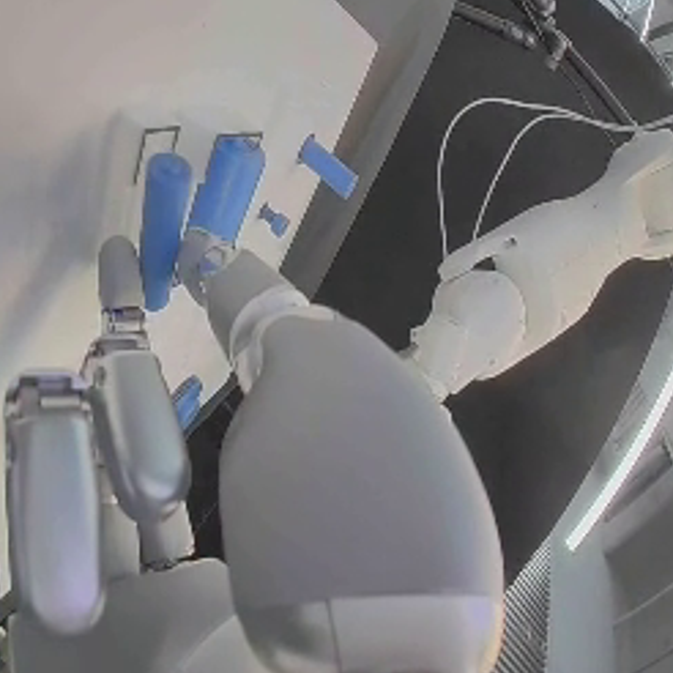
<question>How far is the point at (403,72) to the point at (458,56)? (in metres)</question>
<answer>0.26</answer>
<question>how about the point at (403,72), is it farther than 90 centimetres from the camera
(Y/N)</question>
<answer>N</answer>
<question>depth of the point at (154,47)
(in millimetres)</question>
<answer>100</answer>
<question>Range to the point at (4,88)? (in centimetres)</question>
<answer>6</answer>
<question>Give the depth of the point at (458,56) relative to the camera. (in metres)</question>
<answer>0.63</answer>
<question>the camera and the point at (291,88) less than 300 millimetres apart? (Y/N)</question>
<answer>Y</answer>
